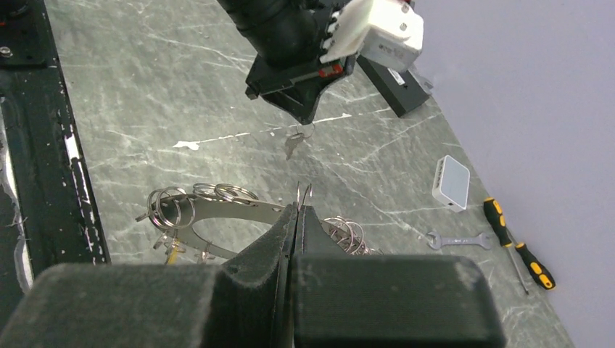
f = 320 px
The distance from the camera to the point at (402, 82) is 68.5 centimetres.
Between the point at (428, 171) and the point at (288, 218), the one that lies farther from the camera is the point at (428, 171).
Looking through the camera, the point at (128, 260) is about 35.8 centimetres away.
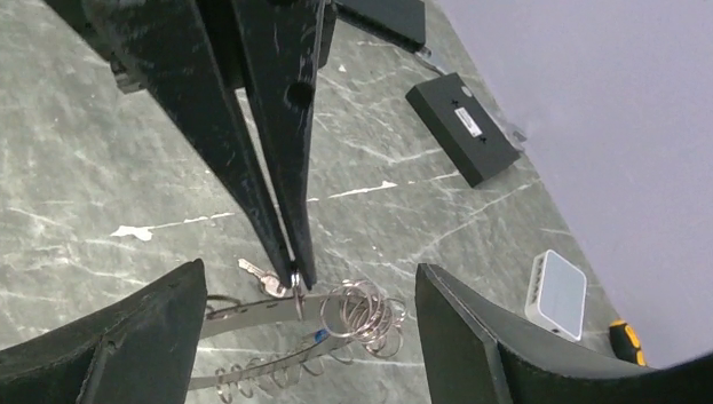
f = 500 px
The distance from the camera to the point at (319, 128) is 59.7 centimetres.
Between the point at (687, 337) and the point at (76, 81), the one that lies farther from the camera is the point at (687, 337).
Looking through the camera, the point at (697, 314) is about 62.5 centimetres away.
